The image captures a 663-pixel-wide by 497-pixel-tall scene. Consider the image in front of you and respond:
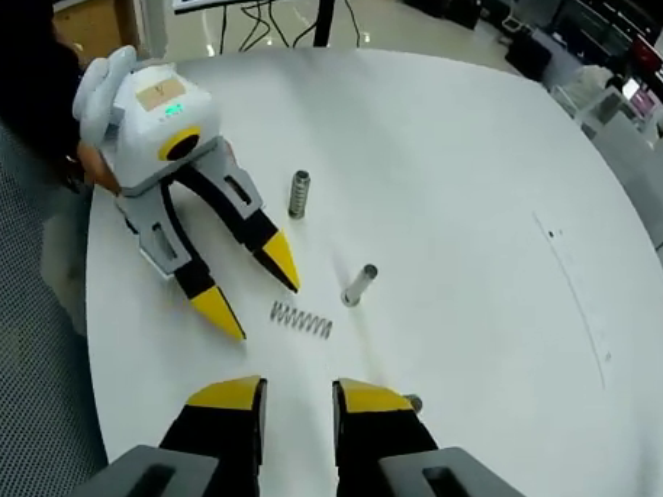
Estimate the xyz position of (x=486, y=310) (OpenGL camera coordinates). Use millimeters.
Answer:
(169, -66, -297)

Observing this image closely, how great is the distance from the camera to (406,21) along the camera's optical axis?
3.139 meters

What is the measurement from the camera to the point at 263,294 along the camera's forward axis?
260mm

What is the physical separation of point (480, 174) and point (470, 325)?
0.769 ft

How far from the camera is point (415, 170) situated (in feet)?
1.236

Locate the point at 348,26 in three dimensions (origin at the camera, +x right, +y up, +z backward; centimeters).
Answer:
(25.6, 228.5, -257.6)

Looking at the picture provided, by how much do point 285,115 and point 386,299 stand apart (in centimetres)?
27.4

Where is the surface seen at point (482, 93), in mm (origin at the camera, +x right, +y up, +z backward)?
(348, 340, -565)

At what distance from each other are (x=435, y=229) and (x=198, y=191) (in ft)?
0.824

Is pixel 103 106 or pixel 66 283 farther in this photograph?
pixel 66 283

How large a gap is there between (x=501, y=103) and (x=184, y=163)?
0.678 metres

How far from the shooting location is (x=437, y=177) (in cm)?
37.9

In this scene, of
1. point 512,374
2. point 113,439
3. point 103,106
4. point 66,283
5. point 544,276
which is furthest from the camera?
point 544,276

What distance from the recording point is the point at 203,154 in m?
0.197

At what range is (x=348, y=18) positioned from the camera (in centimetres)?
274.8

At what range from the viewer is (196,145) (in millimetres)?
165

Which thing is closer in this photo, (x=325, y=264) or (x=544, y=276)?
(x=325, y=264)

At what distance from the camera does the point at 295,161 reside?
0.343m

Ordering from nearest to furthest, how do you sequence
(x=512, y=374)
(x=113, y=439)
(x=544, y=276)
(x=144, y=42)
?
(x=113, y=439) < (x=512, y=374) < (x=544, y=276) < (x=144, y=42)

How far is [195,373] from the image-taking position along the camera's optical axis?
215 mm

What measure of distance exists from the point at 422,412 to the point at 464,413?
47 mm

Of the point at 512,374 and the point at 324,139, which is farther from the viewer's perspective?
the point at 324,139

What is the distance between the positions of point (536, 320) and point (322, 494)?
0.297 metres
